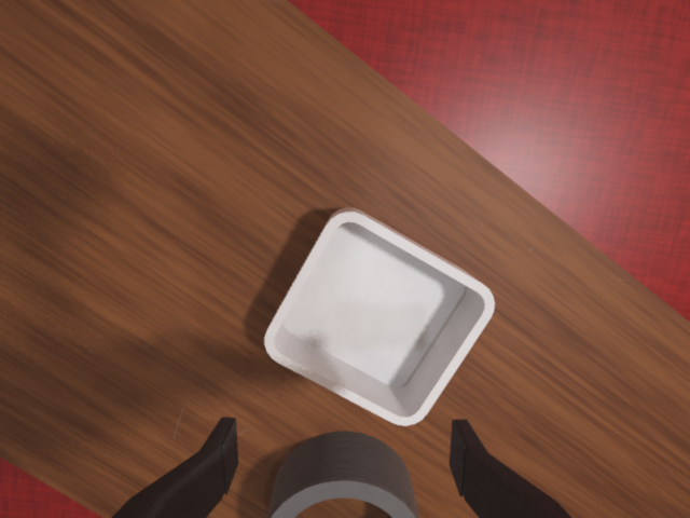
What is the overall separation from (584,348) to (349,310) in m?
0.159

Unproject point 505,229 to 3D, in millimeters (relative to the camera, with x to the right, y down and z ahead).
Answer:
(101, -19, 259)

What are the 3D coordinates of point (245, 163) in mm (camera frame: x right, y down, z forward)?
(-61, -58, 251)

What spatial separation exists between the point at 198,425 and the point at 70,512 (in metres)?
0.121

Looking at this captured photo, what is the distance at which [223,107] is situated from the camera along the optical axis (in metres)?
0.245

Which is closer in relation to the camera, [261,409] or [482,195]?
[482,195]

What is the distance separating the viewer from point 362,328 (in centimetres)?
26.8

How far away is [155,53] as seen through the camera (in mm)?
239

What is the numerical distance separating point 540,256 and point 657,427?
15.1 cm

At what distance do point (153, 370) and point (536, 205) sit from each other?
27.1 centimetres

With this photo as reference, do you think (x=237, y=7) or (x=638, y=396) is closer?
(x=237, y=7)

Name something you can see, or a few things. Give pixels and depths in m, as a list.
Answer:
- tray (377, 317): 0.266 m

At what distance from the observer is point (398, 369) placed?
273mm

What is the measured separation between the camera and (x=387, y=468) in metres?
0.260

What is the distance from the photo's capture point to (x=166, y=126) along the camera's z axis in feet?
0.810

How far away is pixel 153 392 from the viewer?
279 millimetres

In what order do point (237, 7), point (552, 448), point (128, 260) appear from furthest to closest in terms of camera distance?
point (552, 448), point (128, 260), point (237, 7)

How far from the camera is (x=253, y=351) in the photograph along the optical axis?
0.898ft
